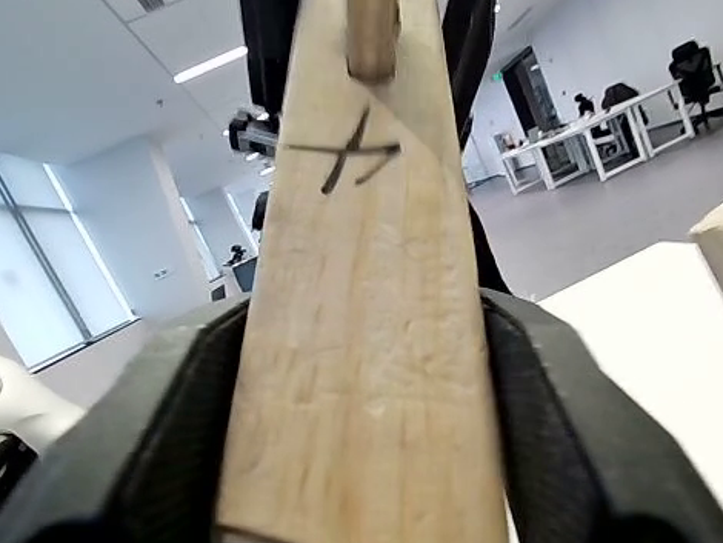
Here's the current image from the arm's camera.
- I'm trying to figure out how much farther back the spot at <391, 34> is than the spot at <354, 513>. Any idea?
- Around 3.5cm, I think.
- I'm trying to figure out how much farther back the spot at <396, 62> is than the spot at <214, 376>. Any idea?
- Around 3.5cm, I think.
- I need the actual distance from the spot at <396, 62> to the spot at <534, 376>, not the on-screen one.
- approx 7.6cm
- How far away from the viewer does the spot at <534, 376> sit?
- The spot at <534, 376> sits about 6.9cm away.
